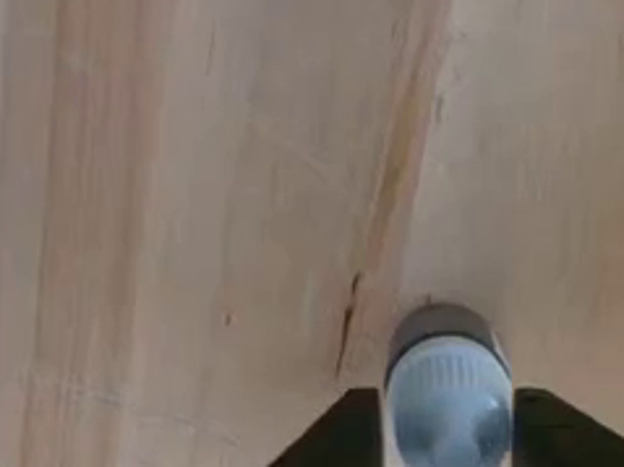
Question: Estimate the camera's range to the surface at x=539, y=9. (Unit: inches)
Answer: 5.3 inches

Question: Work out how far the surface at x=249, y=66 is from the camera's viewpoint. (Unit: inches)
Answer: 5.6 inches

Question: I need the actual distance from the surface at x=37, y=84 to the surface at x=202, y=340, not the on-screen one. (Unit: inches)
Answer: 2.0 inches

